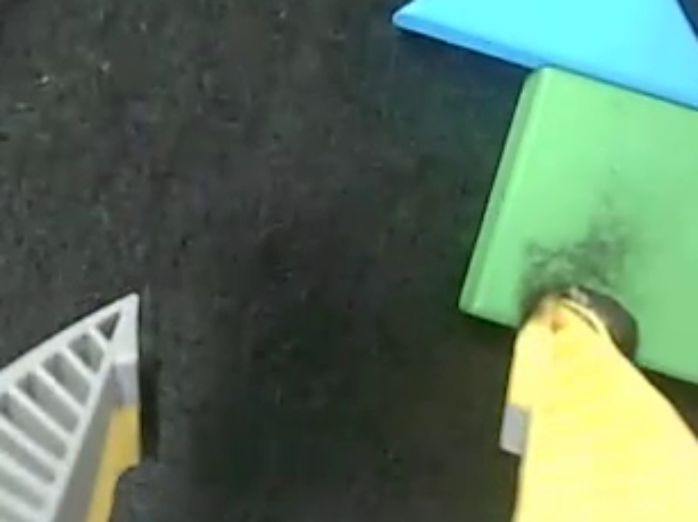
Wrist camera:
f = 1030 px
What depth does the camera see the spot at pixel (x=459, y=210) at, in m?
From the viewpoint of this photo, the spot at pixel (x=459, y=210) is 0.147 meters away.
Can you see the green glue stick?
No
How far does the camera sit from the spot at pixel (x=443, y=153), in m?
Relative to the camera, the spot at pixel (x=443, y=153) sits at a depth of 0.146 meters.
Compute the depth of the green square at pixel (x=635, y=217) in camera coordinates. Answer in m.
As far as I can tell, the green square at pixel (x=635, y=217) is 0.141 meters from the camera.
